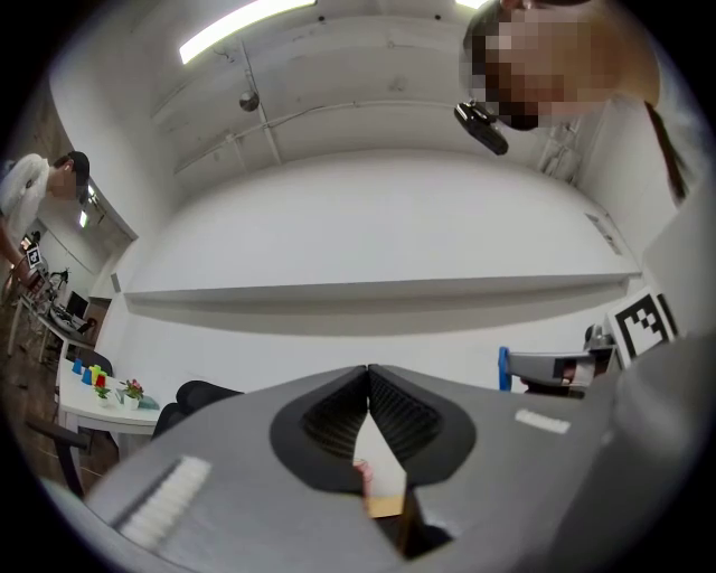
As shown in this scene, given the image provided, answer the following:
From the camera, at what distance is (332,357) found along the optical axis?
1.948 ft

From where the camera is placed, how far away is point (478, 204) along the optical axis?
0.790 meters

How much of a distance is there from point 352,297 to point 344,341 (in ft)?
0.585

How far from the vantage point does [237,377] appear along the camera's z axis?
22.28 inches

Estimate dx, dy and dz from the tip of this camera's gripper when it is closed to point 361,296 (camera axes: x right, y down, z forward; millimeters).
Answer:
(-1, -10, 547)

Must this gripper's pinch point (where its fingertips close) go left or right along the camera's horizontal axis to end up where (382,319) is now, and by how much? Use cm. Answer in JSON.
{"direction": "right", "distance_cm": 7.8}

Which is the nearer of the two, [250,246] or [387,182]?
[250,246]

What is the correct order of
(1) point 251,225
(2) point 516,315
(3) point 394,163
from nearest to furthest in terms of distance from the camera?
(2) point 516,315 → (1) point 251,225 → (3) point 394,163

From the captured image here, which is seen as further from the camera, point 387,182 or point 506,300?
point 387,182

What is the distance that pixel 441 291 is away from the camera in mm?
619

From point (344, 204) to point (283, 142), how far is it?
4.055 feet

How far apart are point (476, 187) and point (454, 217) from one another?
0.473m

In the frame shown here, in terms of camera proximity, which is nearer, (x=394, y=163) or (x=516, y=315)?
(x=516, y=315)

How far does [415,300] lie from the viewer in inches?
26.60

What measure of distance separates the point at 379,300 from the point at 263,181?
1.447 meters

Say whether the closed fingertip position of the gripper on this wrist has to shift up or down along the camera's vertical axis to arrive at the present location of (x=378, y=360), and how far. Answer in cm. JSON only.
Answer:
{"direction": "down", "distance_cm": 22.0}

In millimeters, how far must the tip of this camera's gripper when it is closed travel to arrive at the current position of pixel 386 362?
514

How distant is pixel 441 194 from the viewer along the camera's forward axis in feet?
2.805

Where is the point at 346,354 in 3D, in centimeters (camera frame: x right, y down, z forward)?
(-5.1, 25.7, 59.6)

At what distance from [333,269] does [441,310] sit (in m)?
0.458

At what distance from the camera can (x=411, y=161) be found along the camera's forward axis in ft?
3.769

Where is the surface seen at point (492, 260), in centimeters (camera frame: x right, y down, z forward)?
(53.5, -10.0, 57.5)

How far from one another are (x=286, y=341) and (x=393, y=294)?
47.0 centimetres

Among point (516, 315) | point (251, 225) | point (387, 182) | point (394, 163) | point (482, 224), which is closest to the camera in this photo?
point (516, 315)

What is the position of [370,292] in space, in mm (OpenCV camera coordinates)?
(41, 29, 631)

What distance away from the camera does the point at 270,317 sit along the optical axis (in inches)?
27.54

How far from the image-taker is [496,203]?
799 millimetres
